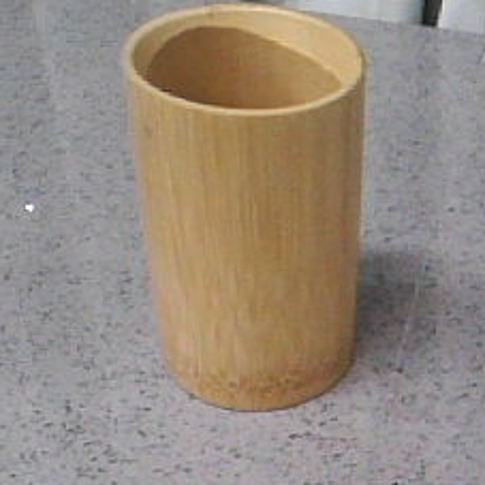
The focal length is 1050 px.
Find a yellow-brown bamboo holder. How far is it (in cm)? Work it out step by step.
Location: (246, 90)
Opposite edges: (244, 5), (244, 409)
Apparent size = 409 - 5 = 404 px
Physical size ≈ 14.8 cm
Depth = focal length · physical size / apparent size = 1050 · 14.8 / 404 = 38.5 cm
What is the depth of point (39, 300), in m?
0.451
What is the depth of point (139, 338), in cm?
43.6
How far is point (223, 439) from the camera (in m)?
0.396
